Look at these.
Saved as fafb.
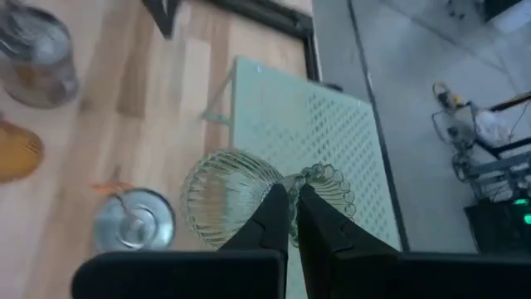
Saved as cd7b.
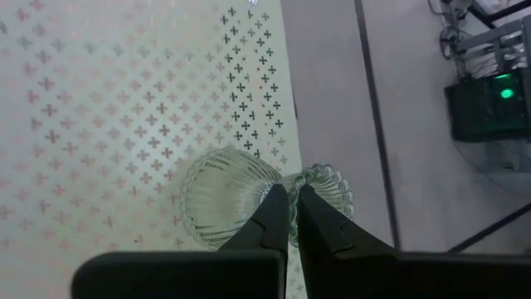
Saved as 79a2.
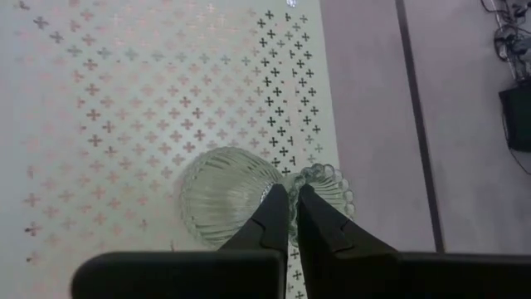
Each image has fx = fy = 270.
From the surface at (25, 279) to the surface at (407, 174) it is 1.6 m.
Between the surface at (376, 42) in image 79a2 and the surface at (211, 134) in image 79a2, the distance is 1.5 m.
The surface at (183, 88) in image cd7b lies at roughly 0.2 m from the camera.
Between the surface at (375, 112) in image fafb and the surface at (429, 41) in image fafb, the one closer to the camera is the surface at (375, 112) in image fafb.
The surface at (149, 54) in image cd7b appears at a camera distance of 0.2 m.
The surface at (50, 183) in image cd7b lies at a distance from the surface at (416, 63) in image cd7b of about 2.3 m.
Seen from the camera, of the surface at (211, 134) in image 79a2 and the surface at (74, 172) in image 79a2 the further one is the surface at (211, 134) in image 79a2.
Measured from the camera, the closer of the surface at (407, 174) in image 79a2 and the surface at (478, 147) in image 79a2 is the surface at (407, 174) in image 79a2.
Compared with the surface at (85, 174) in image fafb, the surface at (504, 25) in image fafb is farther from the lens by 3.8 m.
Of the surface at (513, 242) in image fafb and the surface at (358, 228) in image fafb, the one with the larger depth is the surface at (513, 242) in image fafb.
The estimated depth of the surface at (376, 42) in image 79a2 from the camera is 1.6 m.
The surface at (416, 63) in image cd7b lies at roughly 2.0 m from the camera.
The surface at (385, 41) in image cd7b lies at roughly 1.9 m from the camera.
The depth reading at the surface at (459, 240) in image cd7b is 2.0 m.
